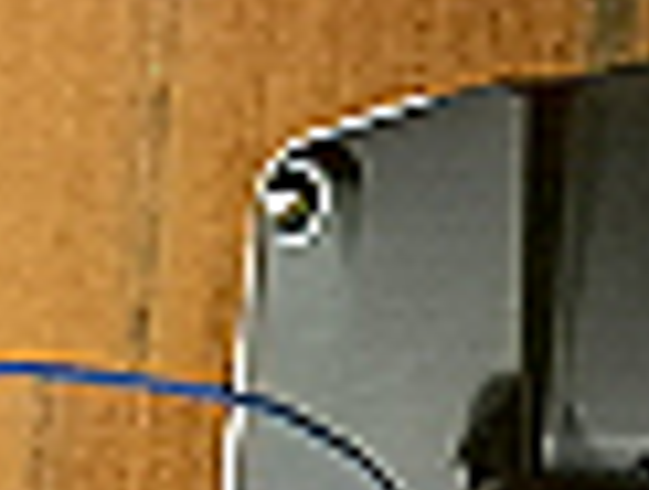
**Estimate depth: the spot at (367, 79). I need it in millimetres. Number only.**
1009

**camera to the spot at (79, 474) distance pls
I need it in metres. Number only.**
1.281

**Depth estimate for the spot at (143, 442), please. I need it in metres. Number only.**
1.200

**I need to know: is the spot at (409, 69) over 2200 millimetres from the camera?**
no

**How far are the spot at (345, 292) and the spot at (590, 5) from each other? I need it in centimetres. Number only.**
39.2

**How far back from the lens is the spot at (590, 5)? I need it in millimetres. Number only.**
832

